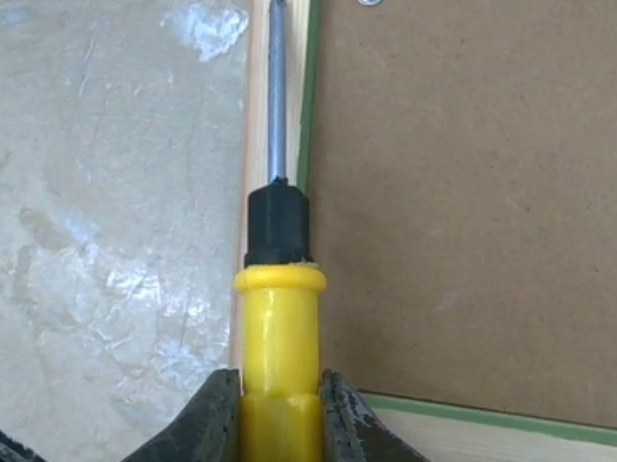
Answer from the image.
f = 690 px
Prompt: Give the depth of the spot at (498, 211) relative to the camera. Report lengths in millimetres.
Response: 159 millimetres

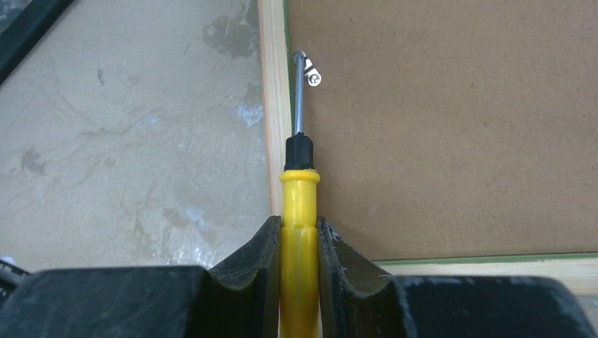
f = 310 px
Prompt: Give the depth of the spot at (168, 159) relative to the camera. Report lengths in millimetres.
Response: 190 millimetres

